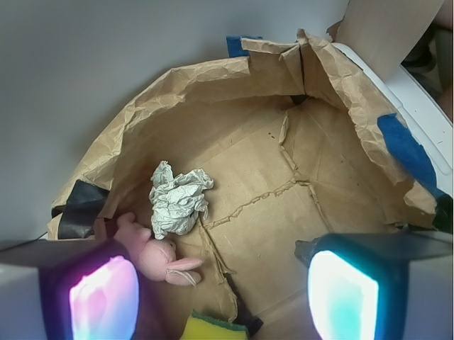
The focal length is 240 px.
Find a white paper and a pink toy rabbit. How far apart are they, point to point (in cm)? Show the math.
White paper: pixel (177, 197), depth ≈ 19.9 cm
Pink toy rabbit: pixel (159, 251), depth ≈ 20.3 cm
Offset across the image ≈ 5.0 cm
Depth offset = 20.3 − 19.9 = 0.4 cm
Distance = √(offset across the image² + depth offset²) = √(5.0² + 0.4²) = 5.0 cm
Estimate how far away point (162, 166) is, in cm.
21.2
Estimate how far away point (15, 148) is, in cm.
18.1
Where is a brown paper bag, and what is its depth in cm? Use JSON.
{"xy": [234, 78], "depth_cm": 17.1}
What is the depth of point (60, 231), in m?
0.145
